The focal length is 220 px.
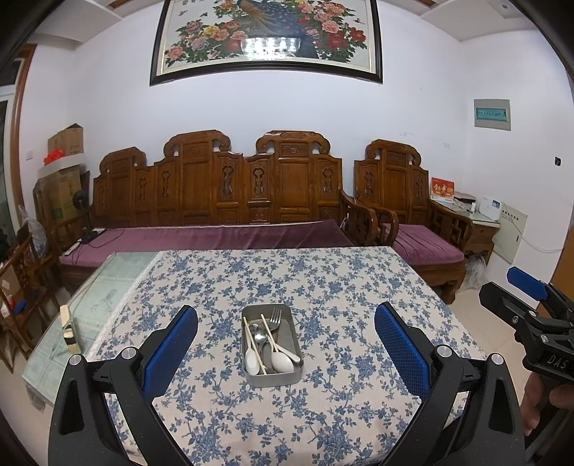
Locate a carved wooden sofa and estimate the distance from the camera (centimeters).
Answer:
(222, 215), 150.2 centimeters

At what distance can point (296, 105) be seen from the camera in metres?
1.348

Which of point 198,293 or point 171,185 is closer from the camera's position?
point 198,293

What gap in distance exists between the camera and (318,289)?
2.278 feet

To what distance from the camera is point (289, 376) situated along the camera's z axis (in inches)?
14.64

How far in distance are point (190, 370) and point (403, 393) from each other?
470 millimetres

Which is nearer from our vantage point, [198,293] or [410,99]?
[198,293]

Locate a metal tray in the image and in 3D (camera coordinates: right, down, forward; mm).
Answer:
[288, 377], at (4, 260, 373)

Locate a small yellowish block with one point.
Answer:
[69, 333]

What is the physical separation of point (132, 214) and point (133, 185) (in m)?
0.230

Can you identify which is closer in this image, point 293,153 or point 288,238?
point 288,238

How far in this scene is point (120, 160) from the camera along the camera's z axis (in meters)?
1.335

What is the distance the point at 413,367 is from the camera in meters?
0.069

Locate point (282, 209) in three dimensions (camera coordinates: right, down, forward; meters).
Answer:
(-0.032, -0.240, 1.529)

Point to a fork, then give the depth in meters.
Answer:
(274, 317), 0.552 meters

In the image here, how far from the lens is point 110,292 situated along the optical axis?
0.600 meters

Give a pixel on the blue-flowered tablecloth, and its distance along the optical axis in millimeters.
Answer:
[323, 287], 703 millimeters

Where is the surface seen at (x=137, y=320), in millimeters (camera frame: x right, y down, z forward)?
(-433, 222, 506)

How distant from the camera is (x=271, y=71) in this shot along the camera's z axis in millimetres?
1223

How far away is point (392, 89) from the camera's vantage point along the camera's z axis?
1.286m

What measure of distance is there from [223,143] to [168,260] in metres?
0.977

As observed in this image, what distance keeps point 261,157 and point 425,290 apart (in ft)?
4.233
